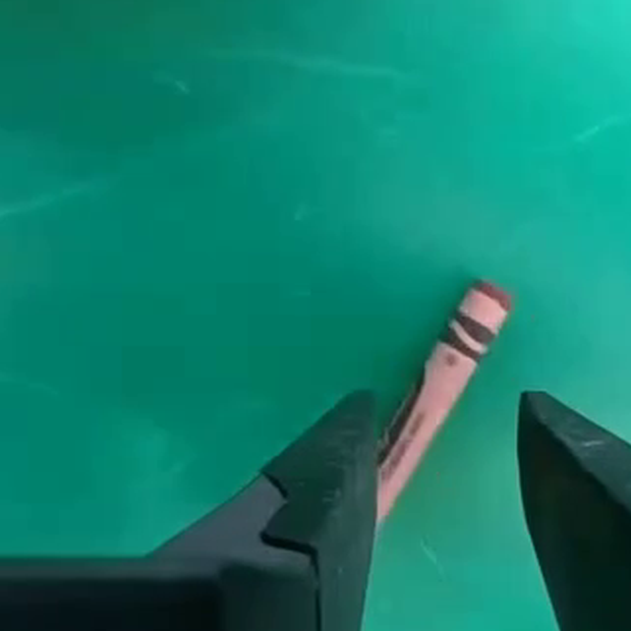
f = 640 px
Q: Specify the displacement of the fingertips to the reddish-brown crayon at (x=445, y=364), resolved along the gripper's left-right, up-down and forward-back axes. Answer in a sentence.
A: The arm brings its fingertips to the reddish-brown crayon at (x=445, y=364) by translating the gripper 0.1 inches left, 0.2 inches up and 0.6 inches forward.
